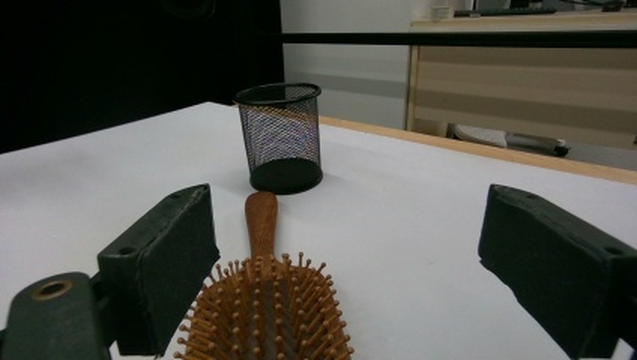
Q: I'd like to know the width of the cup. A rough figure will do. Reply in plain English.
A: To fit around the cup, the fingers should spread 0.07 meters.
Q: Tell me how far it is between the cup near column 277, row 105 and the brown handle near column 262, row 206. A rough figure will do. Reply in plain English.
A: The straight-line distance between the cup near column 277, row 105 and the brown handle near column 262, row 206 is 0.09 meters.
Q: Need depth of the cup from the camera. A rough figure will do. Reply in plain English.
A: The cup has a depth from the camera of 0.30 meters.
